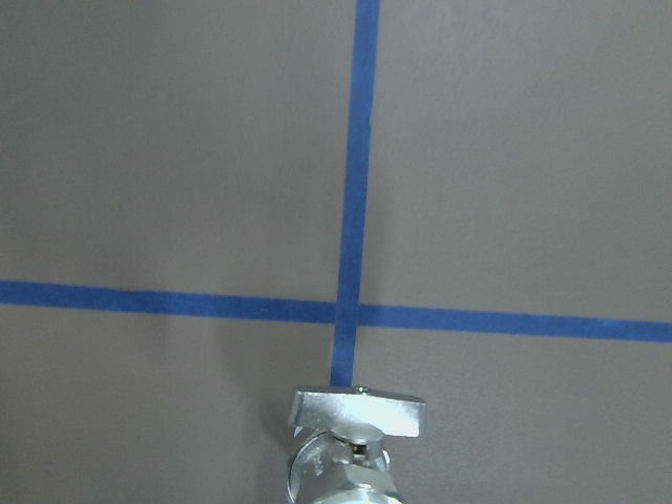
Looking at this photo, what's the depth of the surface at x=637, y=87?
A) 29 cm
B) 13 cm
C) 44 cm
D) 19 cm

A

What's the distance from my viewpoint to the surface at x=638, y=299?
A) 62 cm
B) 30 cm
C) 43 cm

B

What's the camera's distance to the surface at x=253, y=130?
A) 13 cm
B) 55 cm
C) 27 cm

C

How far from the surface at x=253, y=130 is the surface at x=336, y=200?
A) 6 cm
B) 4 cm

A

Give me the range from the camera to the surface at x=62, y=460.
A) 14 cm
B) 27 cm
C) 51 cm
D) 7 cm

B

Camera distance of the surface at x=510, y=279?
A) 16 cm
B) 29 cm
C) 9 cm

B

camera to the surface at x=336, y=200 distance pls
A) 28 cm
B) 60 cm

A

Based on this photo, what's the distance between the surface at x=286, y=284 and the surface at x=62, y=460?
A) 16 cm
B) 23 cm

A

